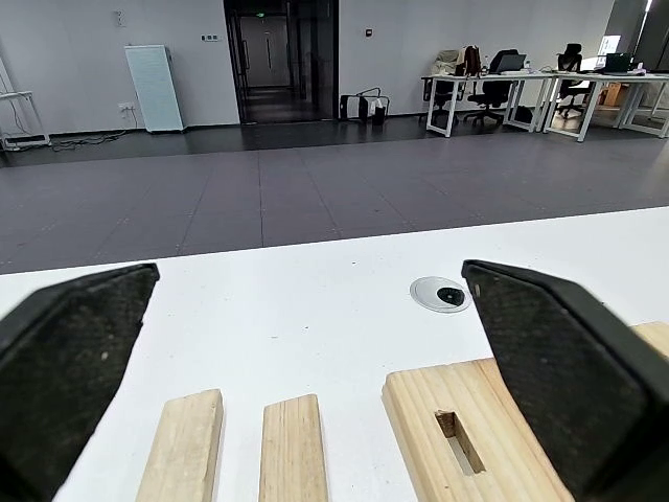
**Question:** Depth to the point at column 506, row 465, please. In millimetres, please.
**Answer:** Maybe 178 mm.

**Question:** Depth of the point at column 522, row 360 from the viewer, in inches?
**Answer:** Estimated at 2.8 in.

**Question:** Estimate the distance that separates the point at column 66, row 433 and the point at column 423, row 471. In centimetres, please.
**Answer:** About 17.6 cm.

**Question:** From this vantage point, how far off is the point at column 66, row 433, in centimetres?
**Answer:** Its depth is about 6.2 cm.

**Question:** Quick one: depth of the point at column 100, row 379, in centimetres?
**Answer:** It's about 7.3 cm away.

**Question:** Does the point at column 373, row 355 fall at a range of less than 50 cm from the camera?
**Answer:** yep

